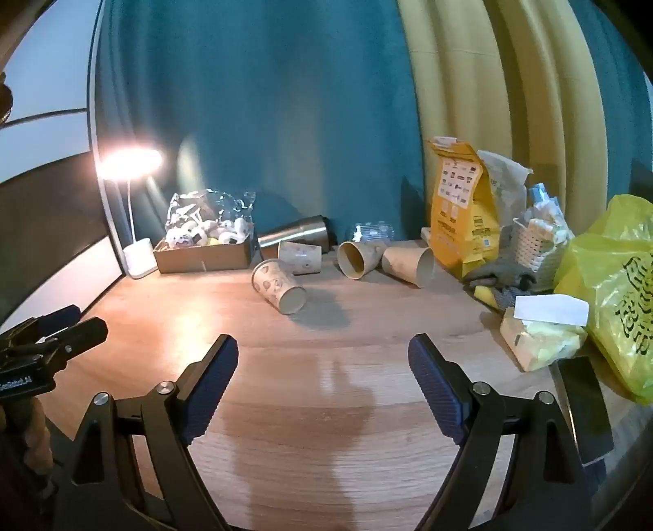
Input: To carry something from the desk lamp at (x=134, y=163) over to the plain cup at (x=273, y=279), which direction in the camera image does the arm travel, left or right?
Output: right
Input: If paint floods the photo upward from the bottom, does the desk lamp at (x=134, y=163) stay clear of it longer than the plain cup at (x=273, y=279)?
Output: yes
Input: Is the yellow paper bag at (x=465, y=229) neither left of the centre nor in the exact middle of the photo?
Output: yes
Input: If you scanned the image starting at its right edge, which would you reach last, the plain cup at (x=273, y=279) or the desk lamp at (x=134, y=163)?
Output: the desk lamp
